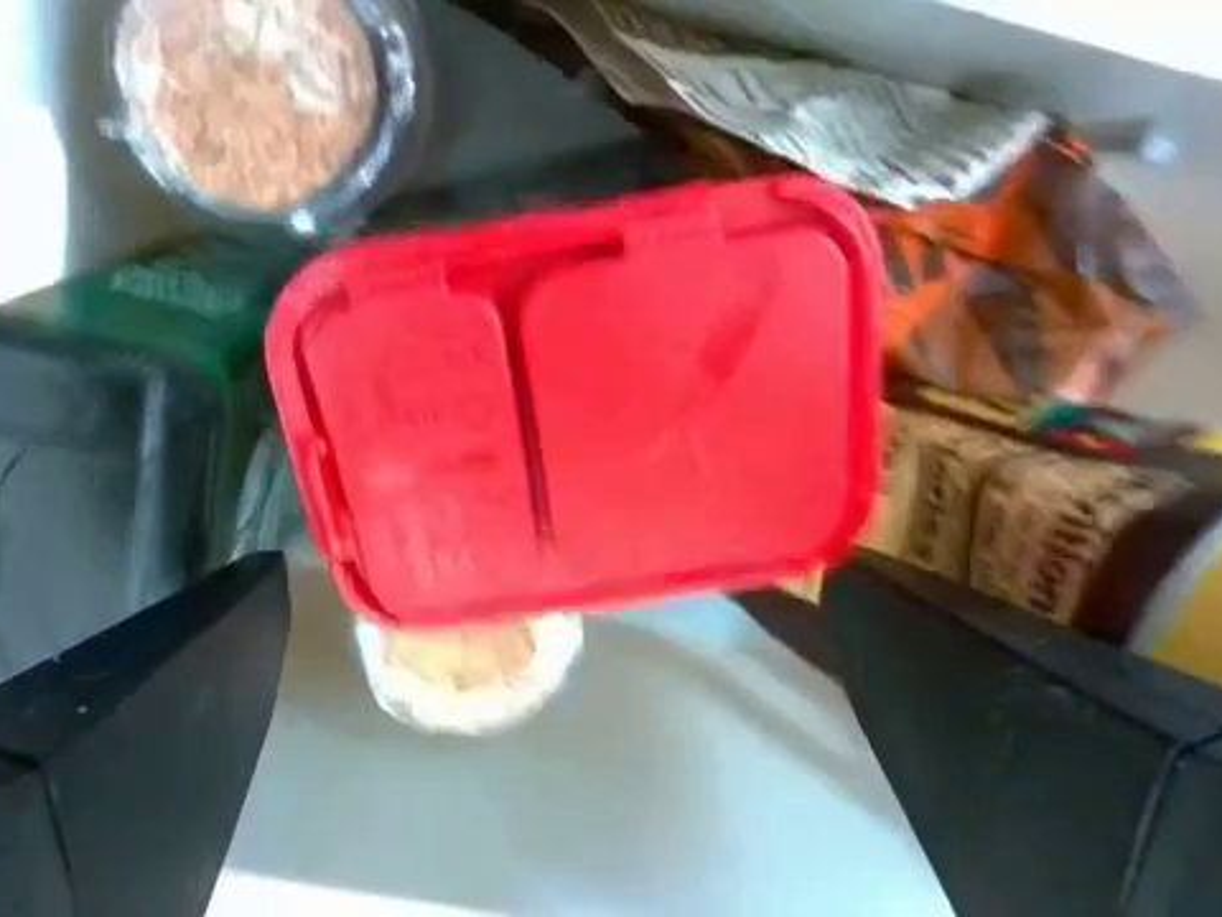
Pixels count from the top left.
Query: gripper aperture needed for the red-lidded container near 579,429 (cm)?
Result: 4.5 cm.
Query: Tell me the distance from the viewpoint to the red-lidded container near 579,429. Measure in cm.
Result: 9.0 cm.
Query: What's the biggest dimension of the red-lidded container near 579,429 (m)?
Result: 0.064 m.
